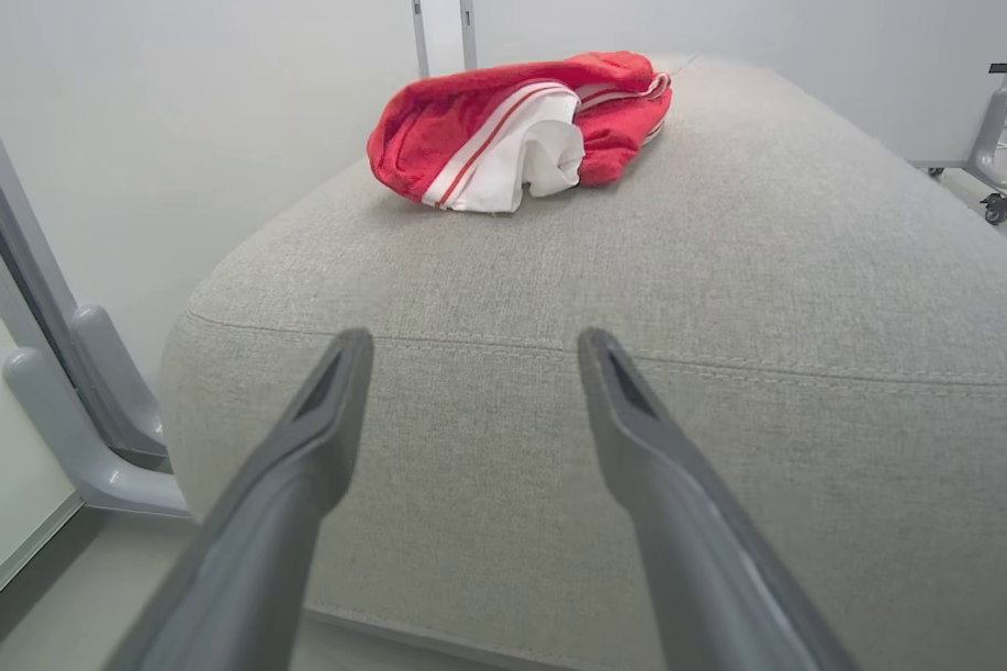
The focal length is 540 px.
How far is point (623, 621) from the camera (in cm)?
29.1
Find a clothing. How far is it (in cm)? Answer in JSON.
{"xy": [490, 134], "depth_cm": 35.5}
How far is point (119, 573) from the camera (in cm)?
55.0
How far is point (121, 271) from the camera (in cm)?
59.3
